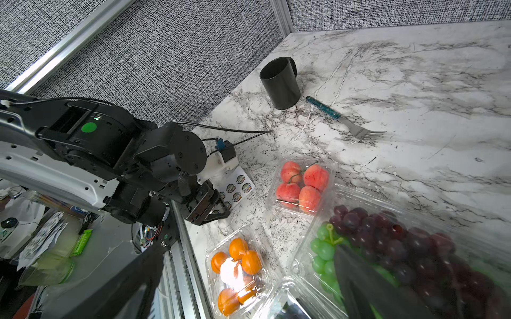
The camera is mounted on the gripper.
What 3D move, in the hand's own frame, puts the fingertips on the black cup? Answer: Right 0.080m, up 0.006m, forward 0.422m
